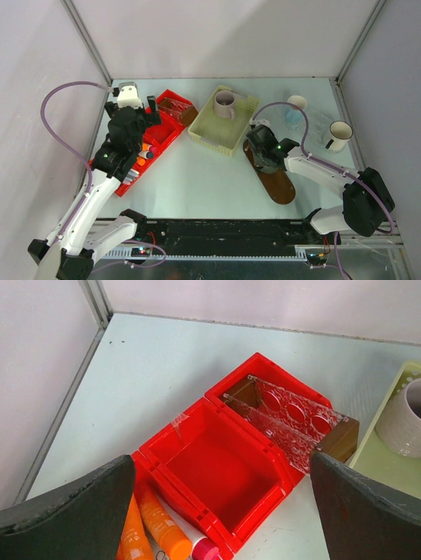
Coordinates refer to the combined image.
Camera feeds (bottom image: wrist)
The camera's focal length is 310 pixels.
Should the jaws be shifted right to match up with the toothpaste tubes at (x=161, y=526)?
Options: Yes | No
No
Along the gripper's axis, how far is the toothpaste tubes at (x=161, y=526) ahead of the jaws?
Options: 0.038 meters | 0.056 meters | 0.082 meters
0.056 meters
